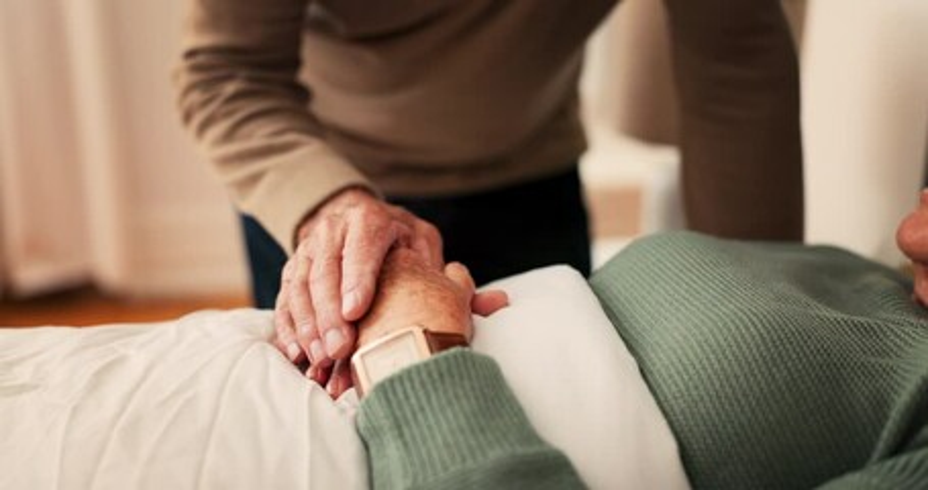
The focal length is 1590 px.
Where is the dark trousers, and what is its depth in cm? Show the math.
Position in the image: (474, 231)
Edges: (249, 260), (584, 219)
Span in pixels = sqrt((584 - 249)^2 + (260 - 219)^2) = 337 px
True span ≈ 37.0 cm
Depth = focal length * true span / span in pixels = 1590 * 37.0 / 337 = 174.6 cm
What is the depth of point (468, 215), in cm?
170.9
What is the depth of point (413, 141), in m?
1.63
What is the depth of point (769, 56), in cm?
150.1
